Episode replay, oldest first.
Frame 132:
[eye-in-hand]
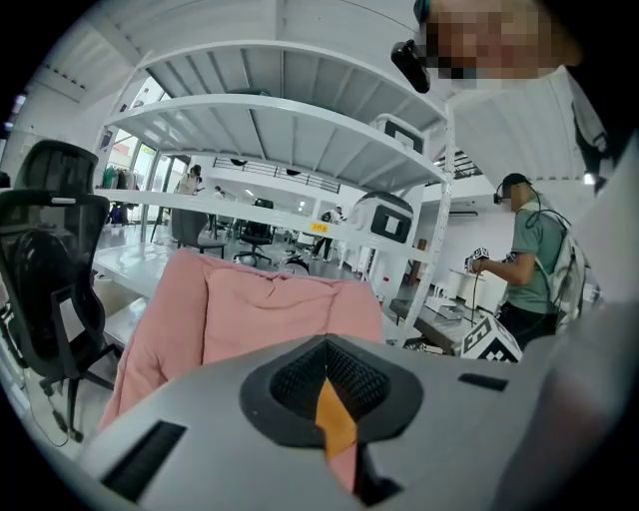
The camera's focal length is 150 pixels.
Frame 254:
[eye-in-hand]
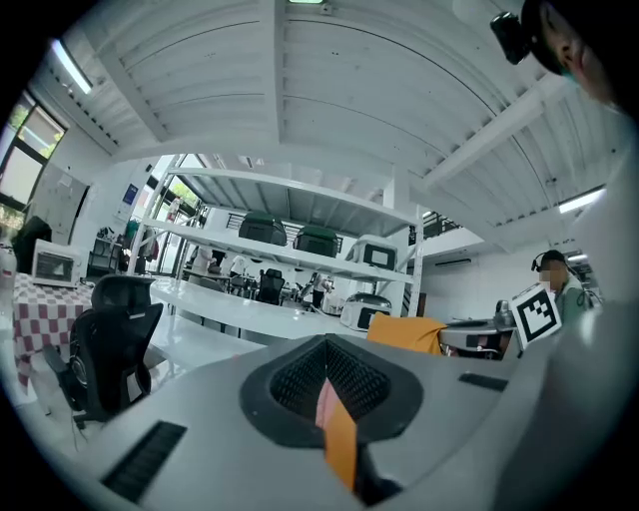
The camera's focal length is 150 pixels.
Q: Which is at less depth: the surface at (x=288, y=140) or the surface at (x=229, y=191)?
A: surface at (x=229, y=191)
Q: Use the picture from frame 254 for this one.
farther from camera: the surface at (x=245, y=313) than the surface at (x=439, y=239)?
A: no
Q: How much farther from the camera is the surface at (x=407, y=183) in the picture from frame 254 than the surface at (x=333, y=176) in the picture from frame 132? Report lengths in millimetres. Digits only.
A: 490
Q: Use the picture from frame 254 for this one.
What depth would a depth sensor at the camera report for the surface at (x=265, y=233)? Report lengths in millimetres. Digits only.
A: 948
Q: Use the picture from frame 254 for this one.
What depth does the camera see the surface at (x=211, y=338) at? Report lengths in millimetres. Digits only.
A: 992
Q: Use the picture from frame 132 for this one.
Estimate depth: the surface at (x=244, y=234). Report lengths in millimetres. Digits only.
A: 2330
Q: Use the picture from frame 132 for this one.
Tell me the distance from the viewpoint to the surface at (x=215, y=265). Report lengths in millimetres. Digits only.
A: 393
